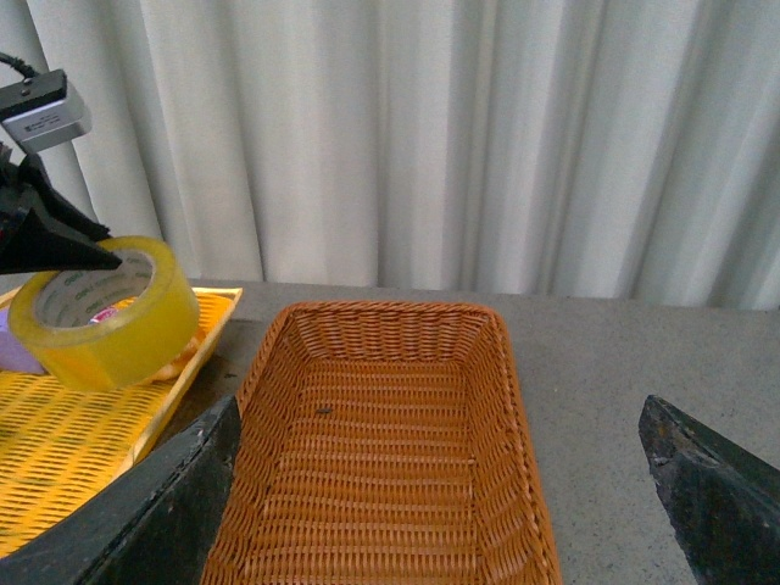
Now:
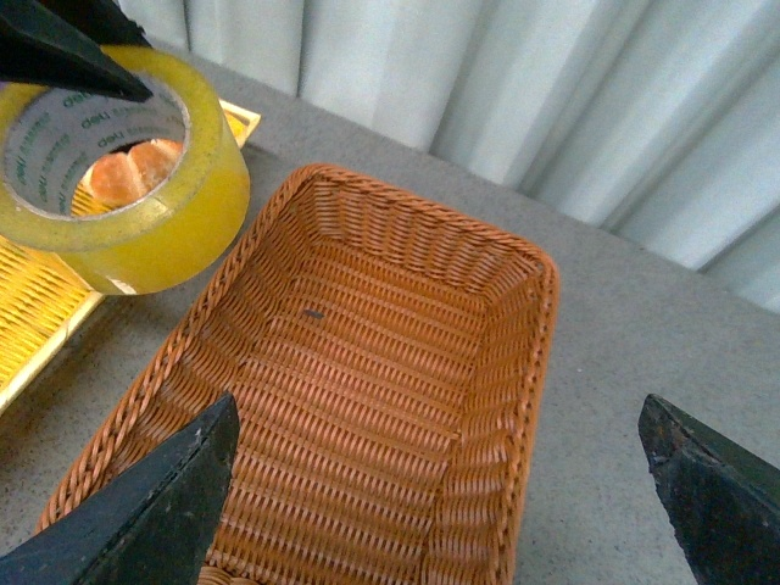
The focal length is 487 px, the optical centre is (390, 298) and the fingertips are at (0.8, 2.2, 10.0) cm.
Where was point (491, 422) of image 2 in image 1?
[495, 442]
